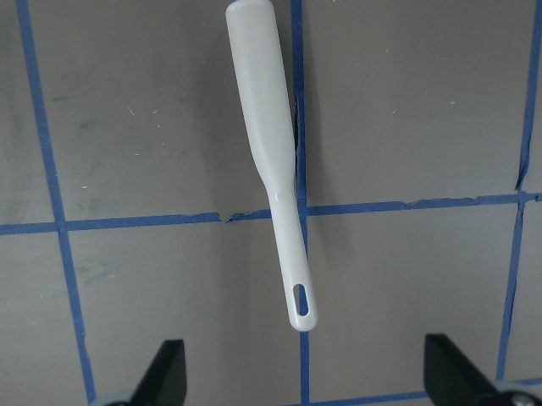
Question: Now find how far the spot at pixel (35, 387) is from the spot at pixel (231, 385).
A) 76 millimetres
B) 351 millimetres
C) 211 millimetres
D) 126 millimetres
Answer: C

Question: closer one? the spot at pixel (231, 385) / the spot at pixel (401, 72)
A) the spot at pixel (401, 72)
B) the spot at pixel (231, 385)
Answer: A

Question: How far does the camera sit from the spot at pixel (28, 189)?
A) 248 millimetres
B) 547 millimetres
C) 168 millimetres
D) 369 millimetres
Answer: D

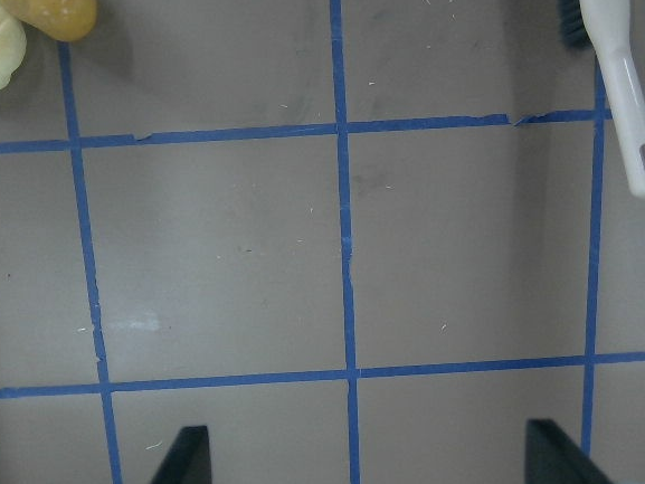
Question: Now find how far the spot at pixel (89, 257) is from the spot at pixel (318, 209).
A) 121 millimetres
B) 220 millimetres
C) 398 millimetres
D) 721 millimetres
Answer: B

Question: How far does the camera sit from the spot at pixel (548, 132)?
A) 474 millimetres
B) 185 millimetres
C) 296 millimetres
Answer: A

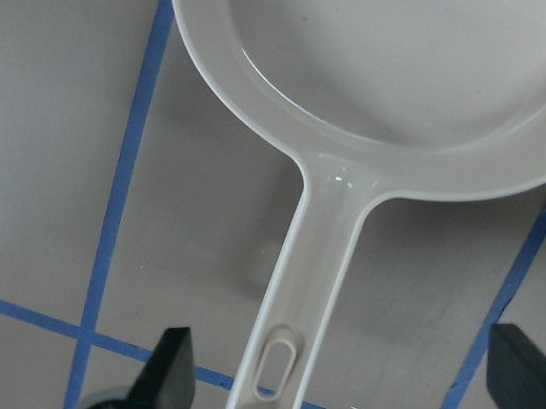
Question: Now find how far the spot at pixel (391, 258) is from the spot at pixel (25, 42).
A) 415 millimetres
B) 238 millimetres
Answer: B

Question: How far does the camera sit from the spot at pixel (267, 8)?
A) 1340 millimetres
B) 771 millimetres
C) 256 millimetres
D) 444 millimetres
Answer: C

